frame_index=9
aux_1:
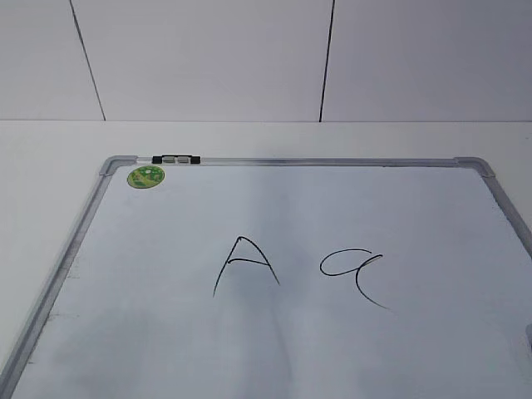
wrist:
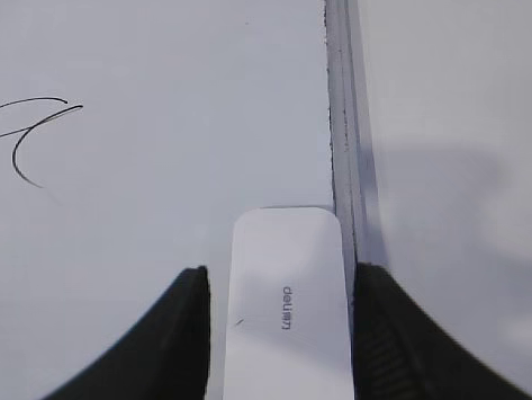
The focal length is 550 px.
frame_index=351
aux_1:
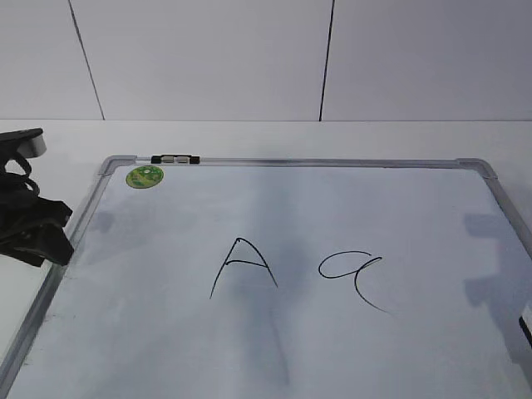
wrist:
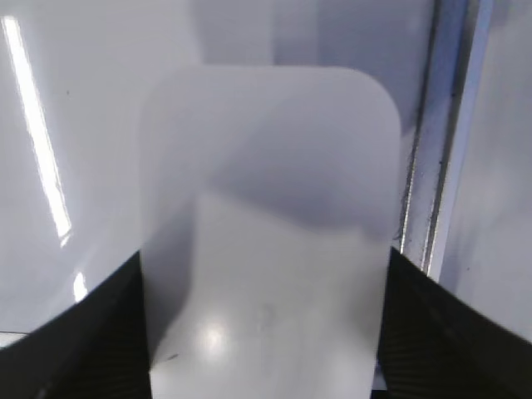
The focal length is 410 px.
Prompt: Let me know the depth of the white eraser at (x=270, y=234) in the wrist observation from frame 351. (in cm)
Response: Around 10 centimeters.

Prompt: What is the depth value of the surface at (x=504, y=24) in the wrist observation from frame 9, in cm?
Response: Roughly 44 centimeters from the viewpoint.

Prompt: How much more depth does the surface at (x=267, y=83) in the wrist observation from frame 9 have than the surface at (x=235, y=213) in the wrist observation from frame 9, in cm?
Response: The surface at (x=267, y=83) in the wrist observation from frame 9 sits 6 centimeters further back.

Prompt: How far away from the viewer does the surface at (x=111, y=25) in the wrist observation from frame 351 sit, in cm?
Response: It's about 16 centimeters away.

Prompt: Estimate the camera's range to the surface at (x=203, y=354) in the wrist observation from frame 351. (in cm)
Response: 10 centimeters or so.

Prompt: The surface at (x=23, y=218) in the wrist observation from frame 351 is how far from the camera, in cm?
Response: Around 20 centimeters.

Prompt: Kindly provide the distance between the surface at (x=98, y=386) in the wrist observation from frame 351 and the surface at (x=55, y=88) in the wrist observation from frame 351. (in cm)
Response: Best guess: 14 centimeters.

